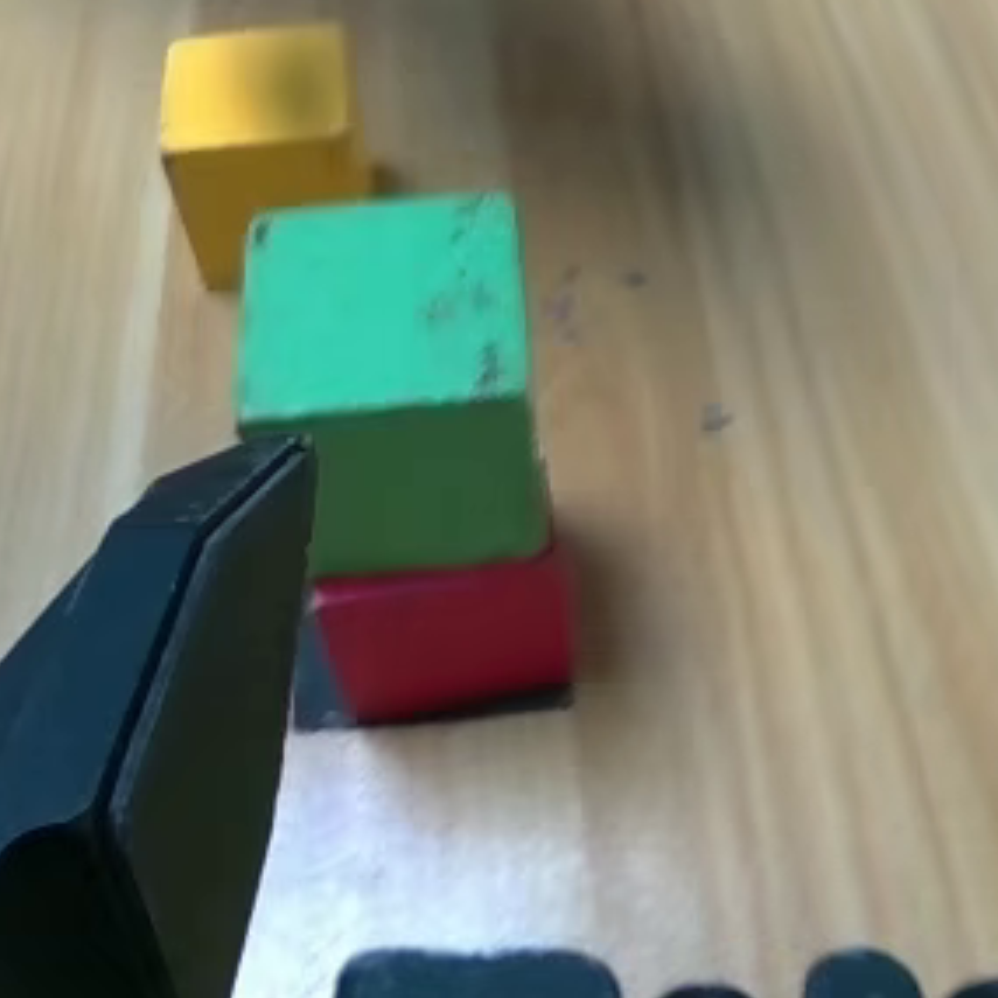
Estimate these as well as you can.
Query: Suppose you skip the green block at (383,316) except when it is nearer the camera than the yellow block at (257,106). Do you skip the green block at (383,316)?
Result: no
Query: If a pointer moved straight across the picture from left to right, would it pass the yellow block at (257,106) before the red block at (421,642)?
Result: yes
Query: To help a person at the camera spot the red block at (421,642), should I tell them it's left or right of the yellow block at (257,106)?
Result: right
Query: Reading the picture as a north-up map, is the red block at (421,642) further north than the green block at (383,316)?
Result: no
